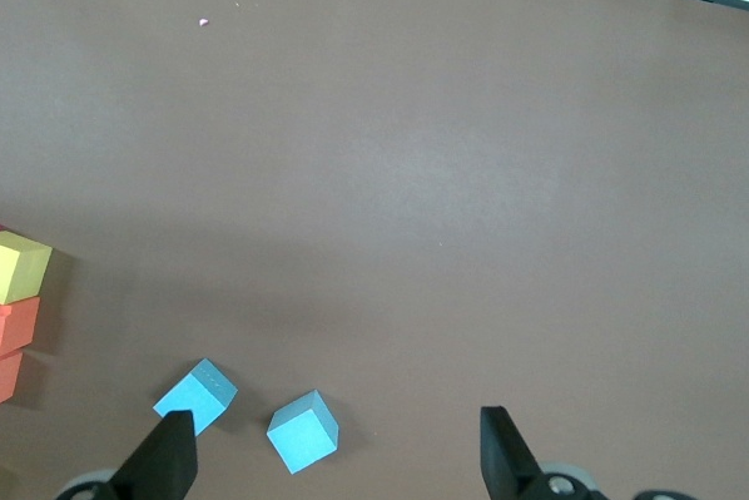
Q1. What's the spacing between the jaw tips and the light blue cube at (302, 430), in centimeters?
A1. About 43 cm.

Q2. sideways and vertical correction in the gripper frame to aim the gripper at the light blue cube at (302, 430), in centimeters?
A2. Left 6 cm and down 21 cm.

